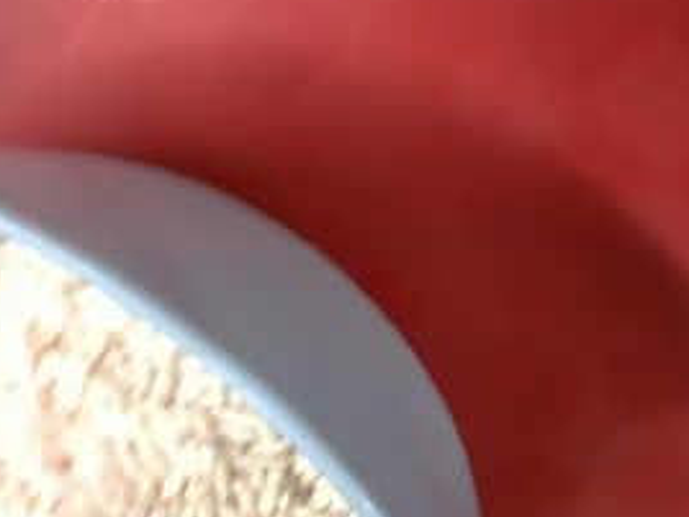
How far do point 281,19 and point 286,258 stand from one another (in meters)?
0.028

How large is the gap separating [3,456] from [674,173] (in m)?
0.093

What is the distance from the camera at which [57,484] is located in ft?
0.374

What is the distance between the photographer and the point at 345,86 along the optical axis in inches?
4.05

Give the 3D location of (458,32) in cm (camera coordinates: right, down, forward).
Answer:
(1.3, -2.6, 9.8)

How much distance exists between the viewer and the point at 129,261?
78 mm

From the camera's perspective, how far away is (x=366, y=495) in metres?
0.072

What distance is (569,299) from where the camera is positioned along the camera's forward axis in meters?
0.105

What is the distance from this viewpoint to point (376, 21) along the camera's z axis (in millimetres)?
99

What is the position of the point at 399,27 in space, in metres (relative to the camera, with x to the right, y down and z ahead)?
(0.007, -0.027, 0.099)

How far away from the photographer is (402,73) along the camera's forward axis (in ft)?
0.330

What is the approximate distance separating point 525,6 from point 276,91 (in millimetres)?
31

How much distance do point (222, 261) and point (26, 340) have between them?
3.8cm

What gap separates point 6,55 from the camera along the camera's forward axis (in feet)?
0.364

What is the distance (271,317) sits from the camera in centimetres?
8.5

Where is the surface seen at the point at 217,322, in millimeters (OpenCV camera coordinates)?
(-11, 6, 77)

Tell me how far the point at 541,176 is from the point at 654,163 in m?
0.014
